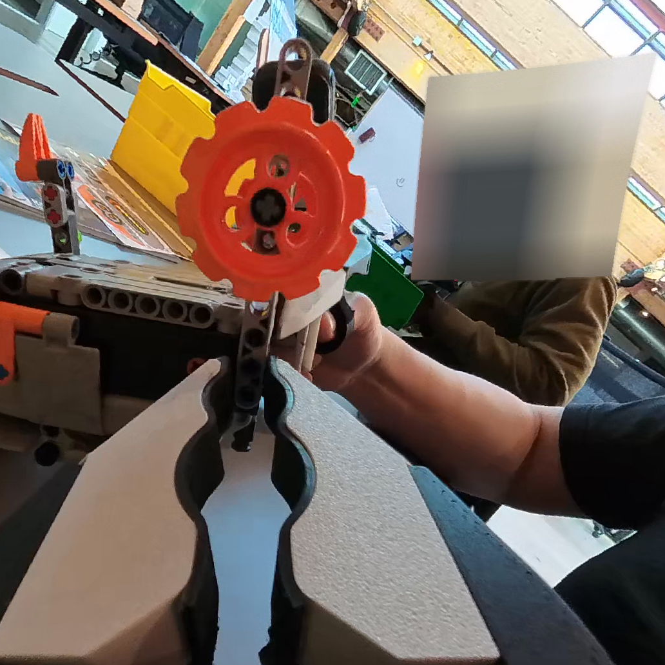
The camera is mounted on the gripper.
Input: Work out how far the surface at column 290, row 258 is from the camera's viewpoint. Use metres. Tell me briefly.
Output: The surface at column 290, row 258 sits 0.12 m from the camera.
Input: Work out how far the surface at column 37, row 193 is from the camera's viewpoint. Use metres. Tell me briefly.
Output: The surface at column 37, row 193 sits 0.36 m from the camera.
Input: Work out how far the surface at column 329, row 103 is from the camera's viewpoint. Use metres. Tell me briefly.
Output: The surface at column 329, row 103 sits 0.28 m from the camera.
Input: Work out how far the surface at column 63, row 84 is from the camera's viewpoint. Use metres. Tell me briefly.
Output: The surface at column 63, row 84 sits 0.71 m from the camera.
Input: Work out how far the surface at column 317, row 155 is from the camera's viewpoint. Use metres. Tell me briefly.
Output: The surface at column 317, row 155 sits 0.12 m from the camera.
